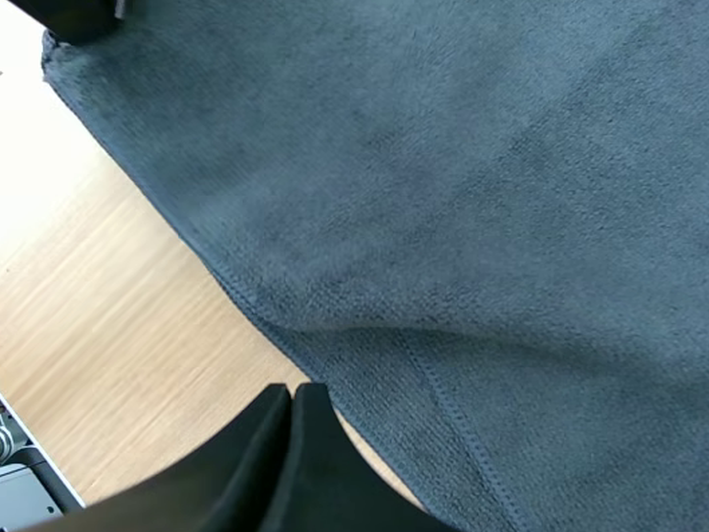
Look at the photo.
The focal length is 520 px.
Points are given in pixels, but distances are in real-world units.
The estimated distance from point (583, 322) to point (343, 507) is 14.7 centimetres.
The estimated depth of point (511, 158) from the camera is 20.5 centimetres.
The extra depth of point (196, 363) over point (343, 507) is 14.1 centimetres.
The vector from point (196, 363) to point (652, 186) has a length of 19.0 centimetres.
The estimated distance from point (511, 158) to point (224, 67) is 12.5 centimetres.
